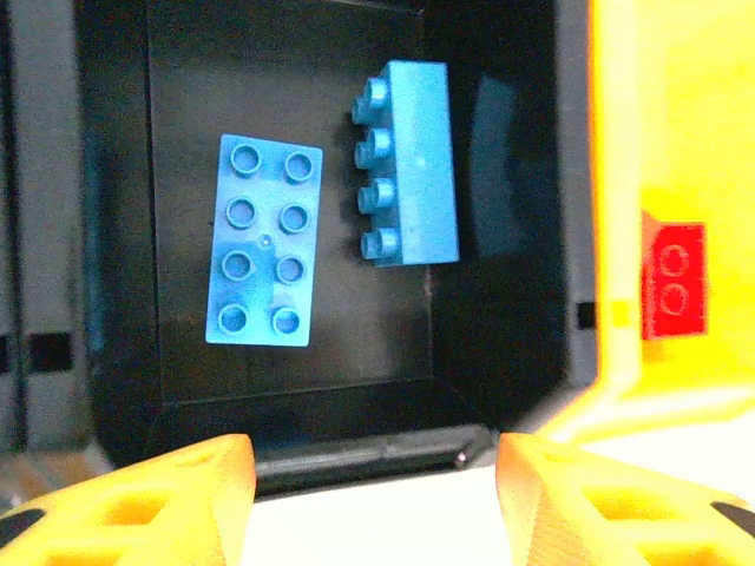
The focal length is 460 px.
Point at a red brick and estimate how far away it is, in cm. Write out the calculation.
Position in the image: (671, 281)
Opposite edges: (673, 223), (673, 336)
Apparent size = 336 - 223 = 113 px
Real size ≈ 4.7 cm
Depth = focal length · real size / apparent size = 460 · 4.7 / 113 = 19.1 cm
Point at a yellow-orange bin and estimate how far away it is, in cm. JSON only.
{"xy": [696, 94], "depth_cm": 19.3}
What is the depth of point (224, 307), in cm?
13.6
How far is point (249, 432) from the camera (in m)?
0.137
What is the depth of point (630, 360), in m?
0.112
